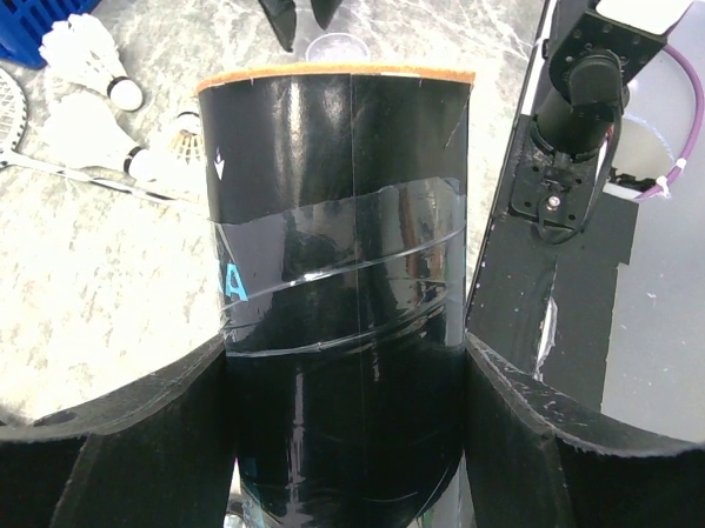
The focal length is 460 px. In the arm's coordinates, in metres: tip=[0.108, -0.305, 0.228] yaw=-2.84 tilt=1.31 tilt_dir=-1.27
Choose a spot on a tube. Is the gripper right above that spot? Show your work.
Tube: at (340, 235)
Going straight down, the gripper lands at: (356, 339)
Gap right in the image ~ -0.003 m
Gap up in the image ~ 0.002 m
Image right, in the arm's axes = (cos(yaw), sin(yaw)) = (cos(-2.84), sin(-2.84)) = (-0.955, -0.297)
Image up, in the arm's axes = (-sin(yaw), cos(yaw)) = (0.297, -0.955)
Move = gap right * image right + gap up * image up = -0.003 * (-0.955, -0.297) + 0.002 * (0.297, -0.955) = (0.003, -0.001) m
Target = tip + move = (0.108, -0.305) + (0.003, -0.001) = (0.111, -0.306) m
Length of the move = sqrt(0.003**2 + (-0.001)**2) = 0.003 m
Lined up (within 0.02 m)? 0.003 < 0.02, so yes
